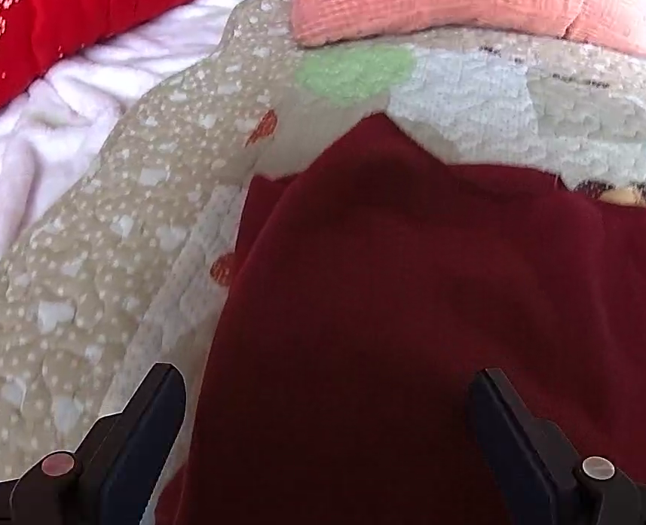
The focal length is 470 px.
distance from camera to the spot at <469, 304>, in centimeters? Reply in plain English.
About 15.3cm.
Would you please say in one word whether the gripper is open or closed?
Open.
how far away is the dark maroon knit garment at <520, 340> from the spot at <595, 95>
In centimeters, please. Reply in plain English.
Estimated: 27.5cm.
Quick one: depth of the dark maroon knit garment at <520, 340>, in centimeters? Reply in plain English.
Roughly 14.6cm.
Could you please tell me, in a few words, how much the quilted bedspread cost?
Can't tell from the photo.
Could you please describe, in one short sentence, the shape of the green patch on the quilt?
The green patch is roughly oval.
